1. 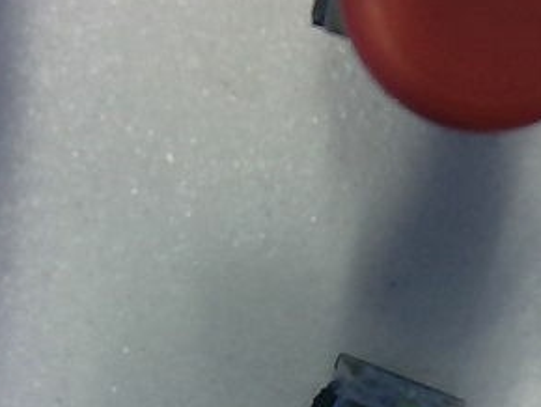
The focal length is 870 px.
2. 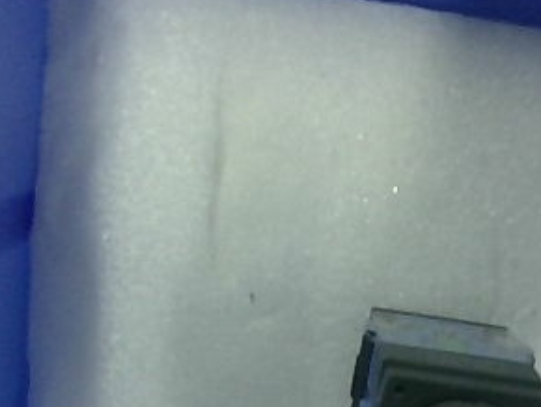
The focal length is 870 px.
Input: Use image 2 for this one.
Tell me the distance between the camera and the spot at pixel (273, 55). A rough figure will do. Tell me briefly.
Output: Roughly 202 millimetres from the viewpoint.
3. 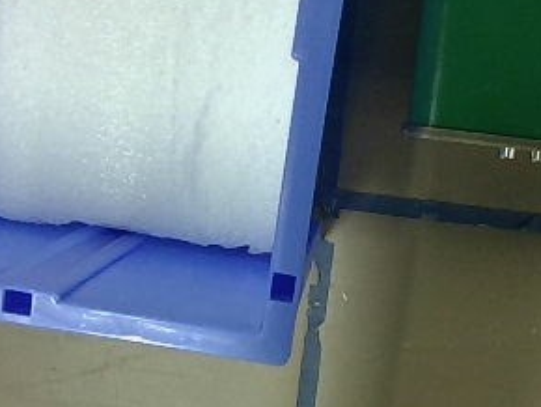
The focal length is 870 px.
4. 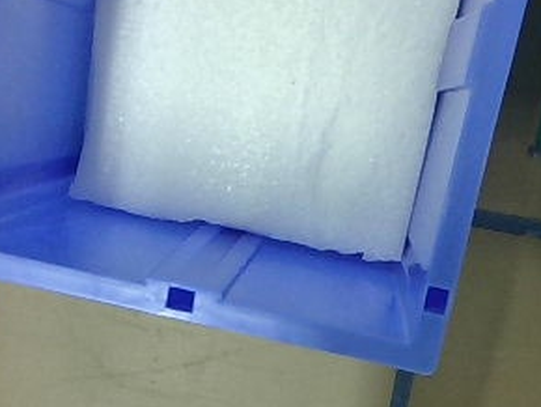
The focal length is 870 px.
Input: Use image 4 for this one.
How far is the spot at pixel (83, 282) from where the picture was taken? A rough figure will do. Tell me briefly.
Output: Maybe 347 millimetres.
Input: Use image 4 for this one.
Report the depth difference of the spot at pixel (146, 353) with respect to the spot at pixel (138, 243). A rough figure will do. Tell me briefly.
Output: That's about 98 millimetres.
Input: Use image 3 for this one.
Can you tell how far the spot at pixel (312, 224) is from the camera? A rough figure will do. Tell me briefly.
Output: Roughly 347 millimetres.
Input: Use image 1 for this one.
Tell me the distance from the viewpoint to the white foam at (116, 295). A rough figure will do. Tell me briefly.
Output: 216 millimetres from the camera.
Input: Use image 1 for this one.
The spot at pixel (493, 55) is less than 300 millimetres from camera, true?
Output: Yes.
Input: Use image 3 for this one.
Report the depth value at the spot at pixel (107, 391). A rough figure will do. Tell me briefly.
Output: I'd say 488 millimetres.
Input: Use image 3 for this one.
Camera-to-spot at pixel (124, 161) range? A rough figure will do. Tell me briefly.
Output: It's 434 millimetres away.
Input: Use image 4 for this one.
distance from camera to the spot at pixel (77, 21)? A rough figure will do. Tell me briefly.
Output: Its depth is about 429 millimetres.
